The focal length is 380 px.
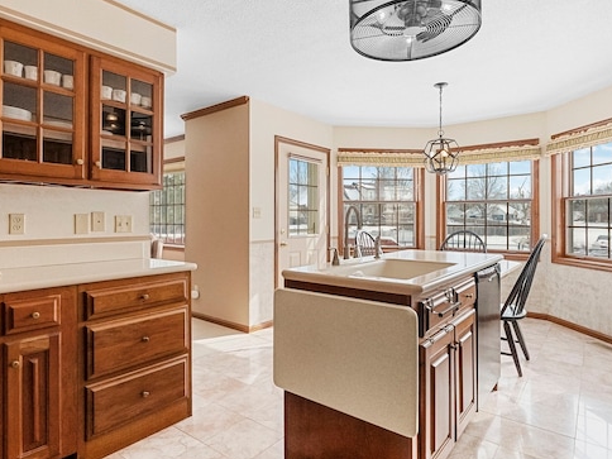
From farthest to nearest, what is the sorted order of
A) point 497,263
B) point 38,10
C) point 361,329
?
point 497,263
point 38,10
point 361,329

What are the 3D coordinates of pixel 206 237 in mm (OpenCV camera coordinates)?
(-1145, 83, 4451)

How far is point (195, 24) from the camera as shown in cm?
257

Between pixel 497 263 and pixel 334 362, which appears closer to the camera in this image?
pixel 334 362

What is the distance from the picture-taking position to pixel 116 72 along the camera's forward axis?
2.32 metres

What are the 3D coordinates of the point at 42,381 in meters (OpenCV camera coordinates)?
(-1.17, 0.67, 1.74)

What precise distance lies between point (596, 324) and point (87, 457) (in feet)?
14.5

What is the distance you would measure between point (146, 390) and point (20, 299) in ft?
2.64

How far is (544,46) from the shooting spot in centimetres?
280

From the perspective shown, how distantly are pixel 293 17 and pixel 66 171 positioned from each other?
1.66m

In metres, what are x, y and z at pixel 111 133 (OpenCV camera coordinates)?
(-1.16, -0.58, 2.30)

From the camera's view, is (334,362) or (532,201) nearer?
(334,362)

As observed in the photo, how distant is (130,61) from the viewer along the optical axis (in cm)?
238

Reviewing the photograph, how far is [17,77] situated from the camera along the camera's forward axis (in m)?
1.92

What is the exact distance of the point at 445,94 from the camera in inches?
154

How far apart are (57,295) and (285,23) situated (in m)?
2.10

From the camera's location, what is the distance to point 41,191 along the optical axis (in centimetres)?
221

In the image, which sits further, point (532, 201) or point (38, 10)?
point (532, 201)

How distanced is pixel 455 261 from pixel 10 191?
2.59m

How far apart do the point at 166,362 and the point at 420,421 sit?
1.42 meters

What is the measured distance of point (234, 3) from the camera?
7.53ft

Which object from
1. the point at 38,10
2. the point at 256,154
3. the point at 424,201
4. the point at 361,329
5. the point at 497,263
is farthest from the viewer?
the point at 424,201

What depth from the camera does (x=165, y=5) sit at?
92.1 inches
